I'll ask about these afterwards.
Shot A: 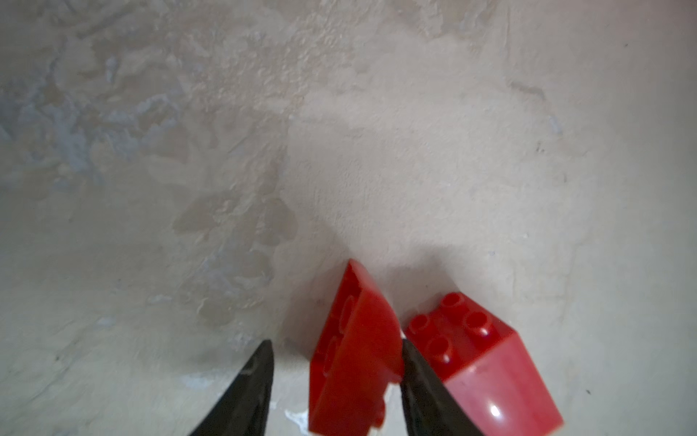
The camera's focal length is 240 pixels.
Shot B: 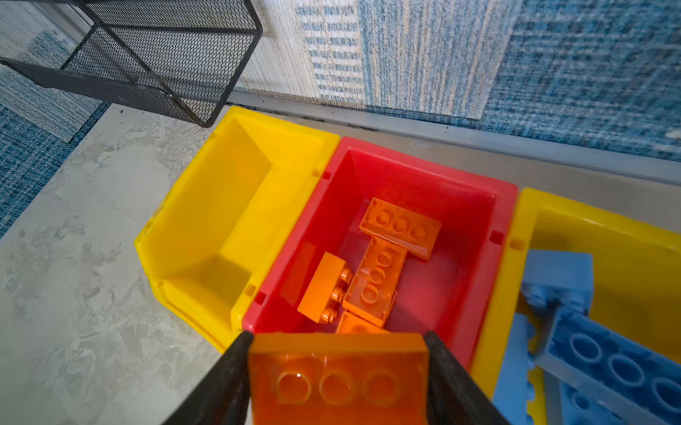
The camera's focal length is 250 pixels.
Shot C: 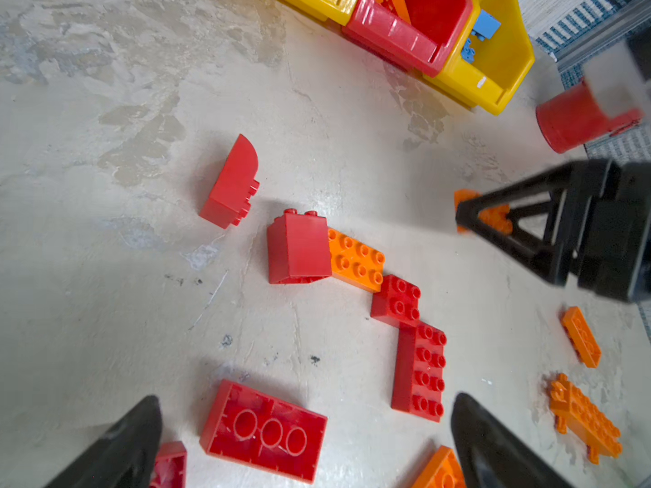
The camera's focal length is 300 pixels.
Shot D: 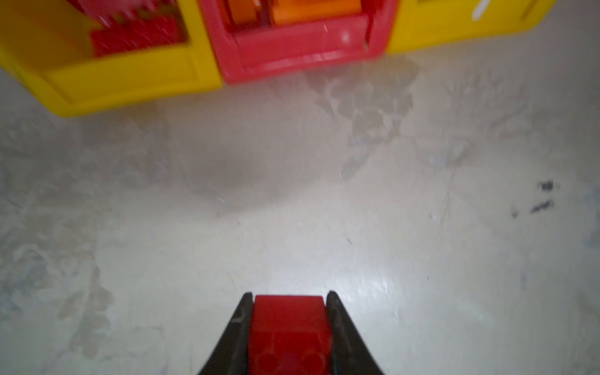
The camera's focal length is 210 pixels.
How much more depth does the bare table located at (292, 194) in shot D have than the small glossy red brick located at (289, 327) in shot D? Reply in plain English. About 114 mm further away.
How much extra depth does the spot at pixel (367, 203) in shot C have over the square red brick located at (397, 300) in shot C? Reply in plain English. The gap is 40 mm.
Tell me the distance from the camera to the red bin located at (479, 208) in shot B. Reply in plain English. That's 164 mm.
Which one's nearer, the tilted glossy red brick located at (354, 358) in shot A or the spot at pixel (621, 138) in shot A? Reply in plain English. The tilted glossy red brick located at (354, 358) in shot A is the nearer one.
